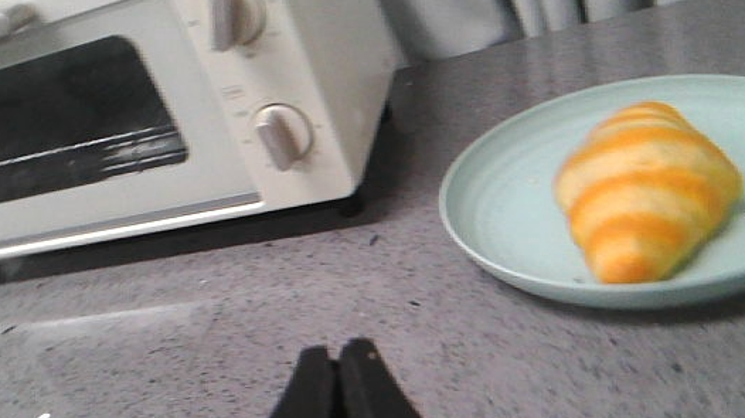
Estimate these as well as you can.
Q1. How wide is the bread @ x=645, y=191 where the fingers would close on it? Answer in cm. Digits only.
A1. 7.6

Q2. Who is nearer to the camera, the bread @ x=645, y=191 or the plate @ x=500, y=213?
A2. bread

